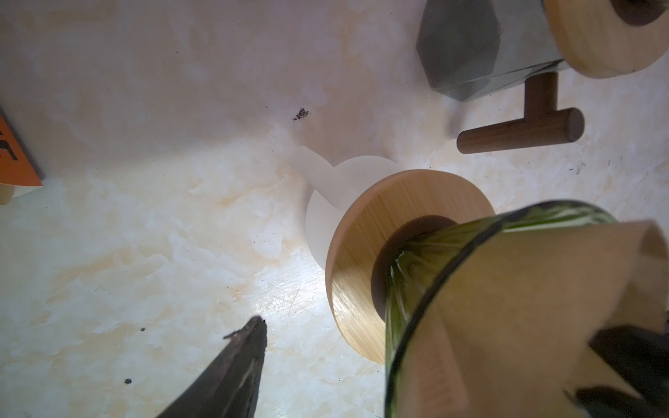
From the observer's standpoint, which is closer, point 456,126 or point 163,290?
point 163,290

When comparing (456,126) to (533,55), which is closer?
(533,55)

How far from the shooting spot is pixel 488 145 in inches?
7.23

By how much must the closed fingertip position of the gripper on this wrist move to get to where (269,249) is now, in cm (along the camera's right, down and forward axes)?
(-5.7, -1.2, 10.1)

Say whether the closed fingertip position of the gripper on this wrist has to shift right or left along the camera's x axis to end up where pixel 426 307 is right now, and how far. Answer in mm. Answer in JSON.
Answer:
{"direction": "right", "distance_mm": 26}

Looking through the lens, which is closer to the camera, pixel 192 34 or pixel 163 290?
pixel 192 34

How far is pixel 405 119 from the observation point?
0.208 metres

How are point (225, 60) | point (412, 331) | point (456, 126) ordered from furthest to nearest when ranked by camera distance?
point (456, 126) → point (225, 60) → point (412, 331)

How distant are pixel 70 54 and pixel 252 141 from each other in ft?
0.366

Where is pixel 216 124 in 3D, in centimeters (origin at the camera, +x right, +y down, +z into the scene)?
(-8.8, -5.0, 16.9)

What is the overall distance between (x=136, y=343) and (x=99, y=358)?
0.025m

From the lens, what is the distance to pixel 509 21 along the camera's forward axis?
0.132 metres

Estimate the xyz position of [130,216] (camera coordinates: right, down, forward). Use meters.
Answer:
(-0.147, 0.012, 0.164)

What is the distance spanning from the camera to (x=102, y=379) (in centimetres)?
17.8

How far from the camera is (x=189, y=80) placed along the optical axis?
160 mm

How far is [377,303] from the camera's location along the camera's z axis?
0.113 m

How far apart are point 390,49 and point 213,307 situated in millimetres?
246

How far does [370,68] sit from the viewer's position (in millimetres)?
191

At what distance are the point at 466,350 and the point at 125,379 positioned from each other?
0.255 meters

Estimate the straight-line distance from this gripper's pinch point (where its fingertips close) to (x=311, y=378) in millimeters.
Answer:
179

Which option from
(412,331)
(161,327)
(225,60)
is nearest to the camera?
(412,331)

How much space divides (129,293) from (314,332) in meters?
0.149

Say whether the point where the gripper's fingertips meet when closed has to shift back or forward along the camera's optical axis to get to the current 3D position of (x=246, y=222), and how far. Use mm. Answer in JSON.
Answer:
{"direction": "forward", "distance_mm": 92}

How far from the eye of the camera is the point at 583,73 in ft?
0.412

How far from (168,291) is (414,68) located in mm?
261

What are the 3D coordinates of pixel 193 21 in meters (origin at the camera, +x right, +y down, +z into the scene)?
(-0.096, -0.110, 0.154)

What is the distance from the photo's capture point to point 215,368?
66mm
